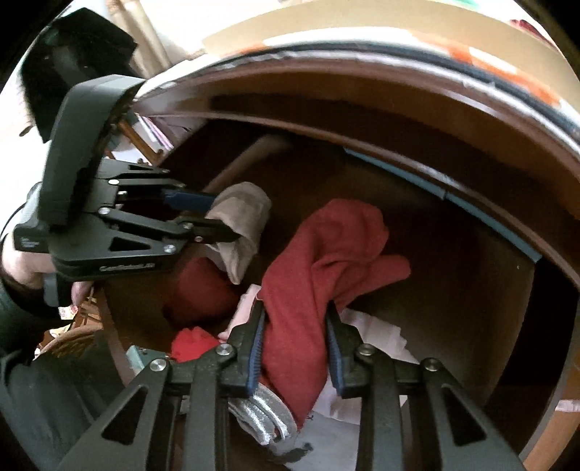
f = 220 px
For point 286,426 and point 381,168, which is farther from the camera?
Answer:
point 381,168
What's the range from the camera to point 450,267? [millimeters] Roughly is fine. Just the number.
Answer:
154
From where this photo was taken, how far away is point 246,151? [millimeters] Roughly is fine. Just the number.
Answer:
304
